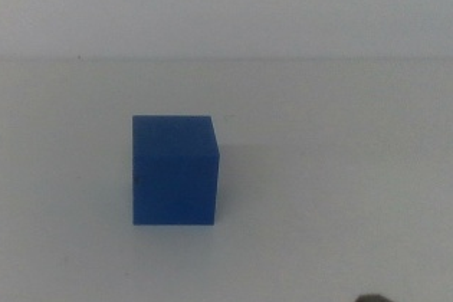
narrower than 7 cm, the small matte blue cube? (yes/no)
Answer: yes
